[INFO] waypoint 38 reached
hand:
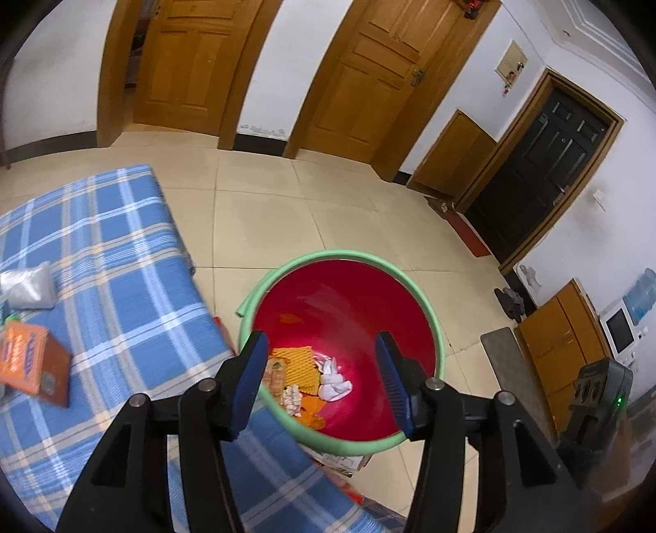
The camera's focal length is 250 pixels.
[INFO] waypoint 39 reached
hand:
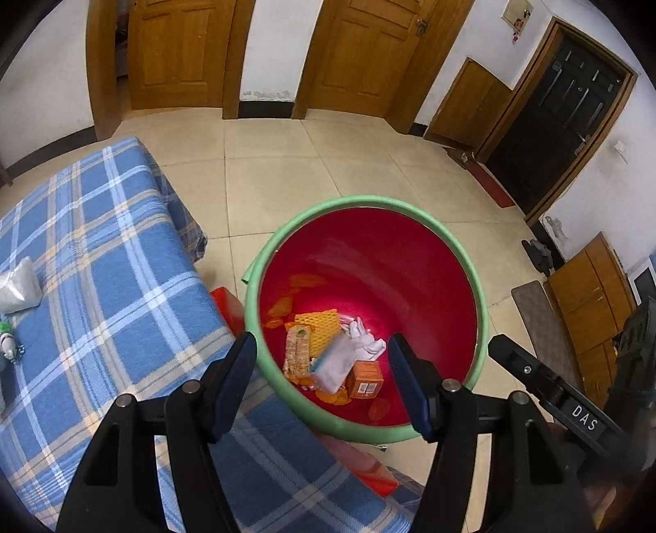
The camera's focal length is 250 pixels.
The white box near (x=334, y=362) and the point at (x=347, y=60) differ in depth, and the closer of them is the white box near (x=334, y=362).
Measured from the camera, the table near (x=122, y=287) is 13.1 cm away.
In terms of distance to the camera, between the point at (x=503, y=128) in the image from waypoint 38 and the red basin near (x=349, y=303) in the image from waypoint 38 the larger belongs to the point at (x=503, y=128) in the image from waypoint 38.
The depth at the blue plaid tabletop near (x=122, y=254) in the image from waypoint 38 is 17.7 cm.
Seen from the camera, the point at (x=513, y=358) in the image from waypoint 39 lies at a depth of 12.6 cm.
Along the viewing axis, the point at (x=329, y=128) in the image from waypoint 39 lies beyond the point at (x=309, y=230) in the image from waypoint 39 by 119.8 cm.
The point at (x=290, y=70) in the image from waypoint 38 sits 110.7 cm from the camera.
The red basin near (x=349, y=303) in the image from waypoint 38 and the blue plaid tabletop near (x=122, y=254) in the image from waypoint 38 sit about 31.9 cm from each other.
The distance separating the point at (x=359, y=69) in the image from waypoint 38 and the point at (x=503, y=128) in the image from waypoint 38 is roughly 154.2 cm.
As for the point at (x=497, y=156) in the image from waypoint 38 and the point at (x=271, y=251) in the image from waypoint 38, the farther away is the point at (x=497, y=156) in the image from waypoint 38.
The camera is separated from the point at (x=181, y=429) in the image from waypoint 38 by 5.2 cm.
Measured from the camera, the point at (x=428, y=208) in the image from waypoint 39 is 125.0 cm away.
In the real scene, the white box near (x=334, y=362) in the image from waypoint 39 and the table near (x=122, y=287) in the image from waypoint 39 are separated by 29.5 cm, point to point.
